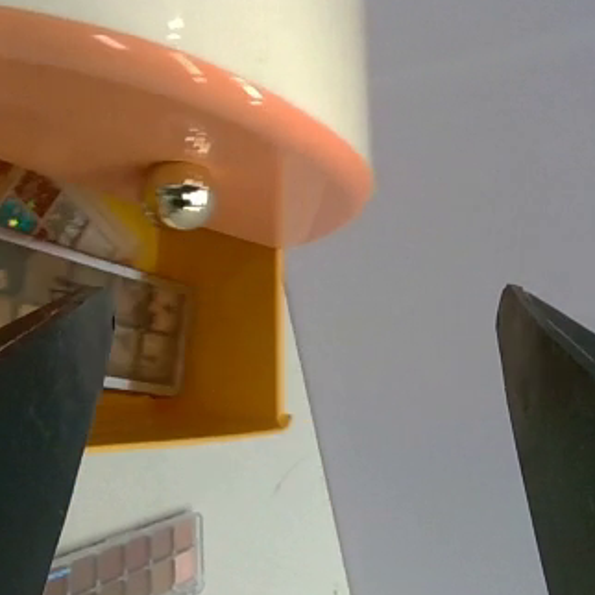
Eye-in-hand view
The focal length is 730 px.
Check the distance from my fingertips to the palette seen at (x=0, y=278). [cm] Just the number.
=> 15.7
